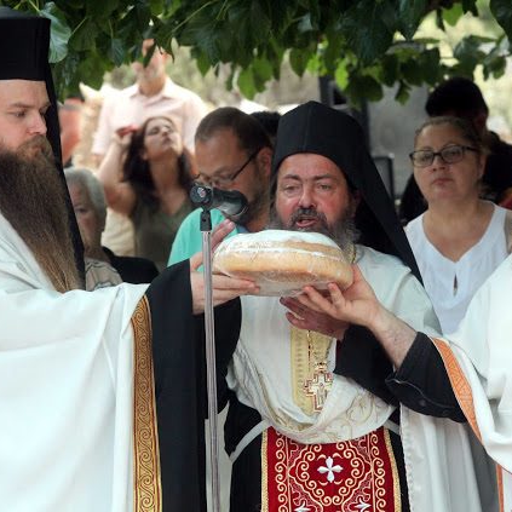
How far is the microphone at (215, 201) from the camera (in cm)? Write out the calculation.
Edge pixels: (189, 197), (248, 207)
Actual size across the view ≈ 19.0 cm
Size in pixels = √((248 - 189)² + (207 - 197)²) = 60 px
Focal length ≈ 1100 px
Depth = focal length × actual size / size in pixels = 1100 × 19.0 / 60 = 348.3 cm
